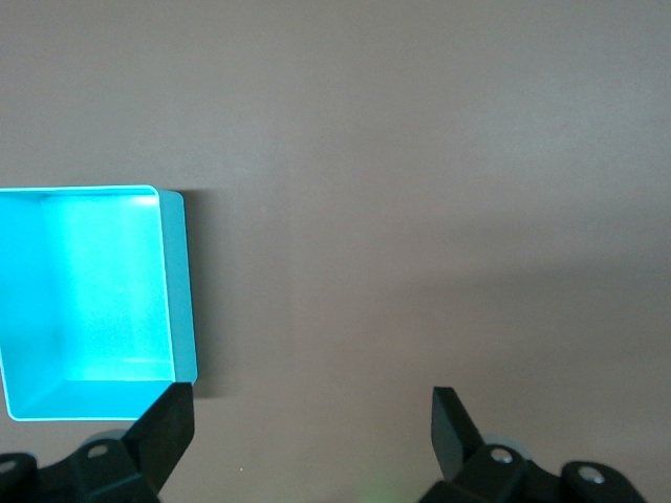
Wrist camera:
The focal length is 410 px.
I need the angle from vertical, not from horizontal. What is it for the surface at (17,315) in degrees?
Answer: 4°
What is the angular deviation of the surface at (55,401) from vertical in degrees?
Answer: 4°
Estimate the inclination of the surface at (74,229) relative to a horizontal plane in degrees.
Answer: 0°
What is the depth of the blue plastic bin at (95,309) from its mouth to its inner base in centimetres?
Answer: 9 cm
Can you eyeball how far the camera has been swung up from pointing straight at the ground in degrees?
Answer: 8°
